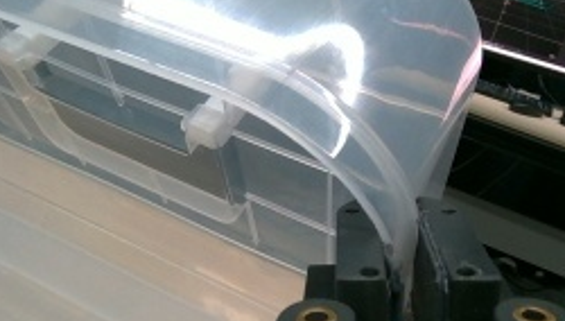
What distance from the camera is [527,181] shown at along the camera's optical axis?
1777mm

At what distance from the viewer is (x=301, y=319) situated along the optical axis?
7.0 cm

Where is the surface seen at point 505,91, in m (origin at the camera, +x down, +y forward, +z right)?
(-0.204, 1.379, 0.650)

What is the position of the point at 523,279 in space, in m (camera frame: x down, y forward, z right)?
(0.484, 1.865, 0.985)

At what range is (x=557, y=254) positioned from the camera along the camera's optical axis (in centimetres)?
147.8

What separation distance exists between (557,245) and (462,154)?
1.575 ft

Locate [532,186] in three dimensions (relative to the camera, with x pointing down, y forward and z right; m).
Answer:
(0.096, 1.779, 0.962)

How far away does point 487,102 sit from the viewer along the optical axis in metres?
1.246

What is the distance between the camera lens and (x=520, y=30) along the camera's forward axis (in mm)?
1398

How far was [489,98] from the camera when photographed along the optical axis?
131.4 cm

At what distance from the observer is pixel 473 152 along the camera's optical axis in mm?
1775

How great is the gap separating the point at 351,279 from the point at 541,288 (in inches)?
82.25

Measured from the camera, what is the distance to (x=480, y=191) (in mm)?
1816

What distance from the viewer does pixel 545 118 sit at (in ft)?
4.083
